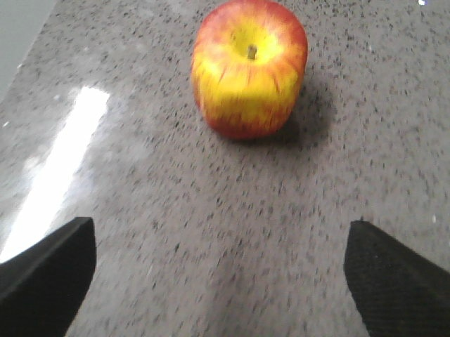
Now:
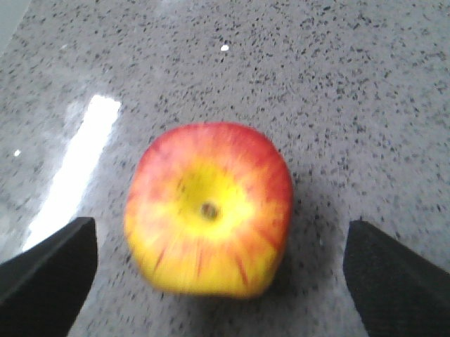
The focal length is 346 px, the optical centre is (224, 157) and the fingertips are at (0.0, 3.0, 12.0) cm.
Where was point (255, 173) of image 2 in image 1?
[284, 26]
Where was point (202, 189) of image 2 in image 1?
[246, 39]
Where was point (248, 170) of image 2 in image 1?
[279, 24]
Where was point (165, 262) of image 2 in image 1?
[226, 77]
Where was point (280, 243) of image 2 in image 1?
[300, 70]
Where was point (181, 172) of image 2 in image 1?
[233, 26]
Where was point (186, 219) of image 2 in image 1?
[237, 55]
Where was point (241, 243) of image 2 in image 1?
[275, 66]
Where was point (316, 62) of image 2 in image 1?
out of view
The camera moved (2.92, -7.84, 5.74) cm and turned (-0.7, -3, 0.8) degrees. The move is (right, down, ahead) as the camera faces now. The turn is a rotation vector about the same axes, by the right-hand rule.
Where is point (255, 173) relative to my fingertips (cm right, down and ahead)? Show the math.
Same point in image 1: (284, 26)
Lens distortion: small
With the camera's turn undone = (284, 26) rotated by (0.7, 3, -0.8) degrees = (301, 19)
Parallax in y = 19 − 173 = -154 px
Pixels from centre = 19 − 157 = -138 px
Depth = (focal length × move down − pixels from centre × move ahead) / parallax = (346 × (-7.84) − (-138) × 5.74) / (-154) = (-2712.64 − (-792.12)) / (-154) = -1920.52 / (-154) = 12.5 cm
Right of the camera = (x − centre x) × depth / focal length = (255 − 224) × 12.5 / 346 = 1.1 cm
Down from the camera = (y − centre y) × depth / focal length = (173 − 157) × 12.5 / 346 = 0.6 cm
Offset = (right, down, depth) − fingertips = (1.1, 0.6, 12.5) − (0.0, 3.0, 12.0) = (1.1, -2.4, 0.5) cm
Between the fingers? no
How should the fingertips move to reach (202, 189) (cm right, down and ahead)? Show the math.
Same point in image 1: (246, 39)
Lens distortion: small
With the camera's turn undone = (246, 39) rotated by (0.7, 3, -0.8) degrees = (263, 33)
Parallax in y = 33 − 189 = -156 px
Pixels from centre = 33 − 157 = -124 px
Depth = (focal length × move down − pixels from centre × move ahead) / parallax = (346 × (-7.84) − (-124) × 5.74) / (-156) = (-2712.64 − (-711.76)) / (-156) = -2000.88 / (-156) = 12.8 cm
Right of the camera = (x − centre x) × depth / focal length = (202 − 224) × 12.8 / 346 = -0.8 cm
Down from the camera = (y − centre y) × depth / focal length = (189 − 157) × 12.8 / 346 = 1.2 cm
Offset = (right, down, depth) − fingertips = (-0.8, 1.2, 12.8) − (0.0, 3.0, 12.0) = (-0.8, -1.8, 0.8) cm
Between the fingers? maybe
